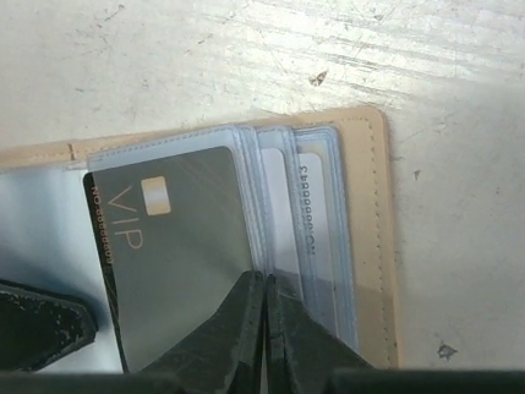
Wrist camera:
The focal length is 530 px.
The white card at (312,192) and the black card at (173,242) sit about 46 millimeters from each other.
